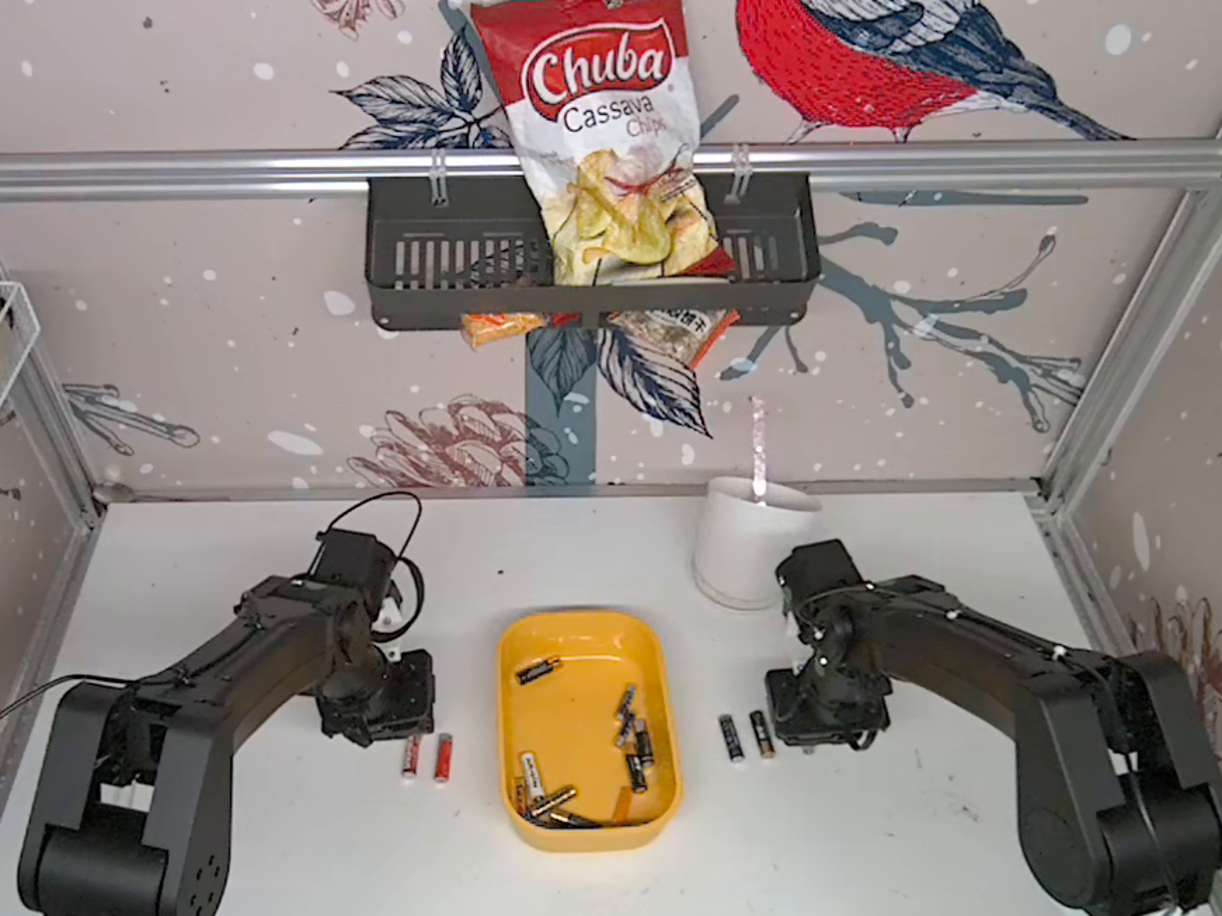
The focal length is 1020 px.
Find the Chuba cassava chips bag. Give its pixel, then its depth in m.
(595, 80), 0.836 m
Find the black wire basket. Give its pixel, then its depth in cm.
(435, 258), 96.0 cm
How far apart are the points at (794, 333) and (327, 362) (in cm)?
52.6
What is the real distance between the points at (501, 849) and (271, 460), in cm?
57.8
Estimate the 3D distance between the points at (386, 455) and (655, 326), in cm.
45.1
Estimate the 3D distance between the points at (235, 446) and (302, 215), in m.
0.323
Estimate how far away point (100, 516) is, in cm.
125.8
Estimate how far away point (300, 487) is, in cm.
127.5
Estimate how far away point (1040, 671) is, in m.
0.591
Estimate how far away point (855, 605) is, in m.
0.757
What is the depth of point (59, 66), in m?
0.903
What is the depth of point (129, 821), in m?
0.549
